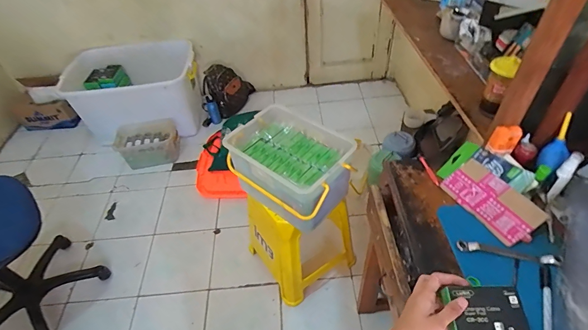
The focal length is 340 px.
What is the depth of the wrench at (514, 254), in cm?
58.5
